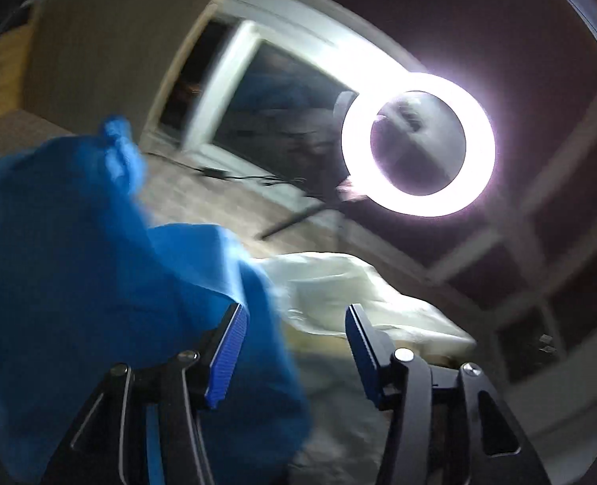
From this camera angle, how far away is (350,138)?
0.42m

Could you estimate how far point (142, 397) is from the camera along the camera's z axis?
0.06 metres

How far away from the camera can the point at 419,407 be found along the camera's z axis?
0.05 metres

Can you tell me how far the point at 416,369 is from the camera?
6.2 centimetres

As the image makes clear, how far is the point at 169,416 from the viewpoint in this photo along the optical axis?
4.3cm
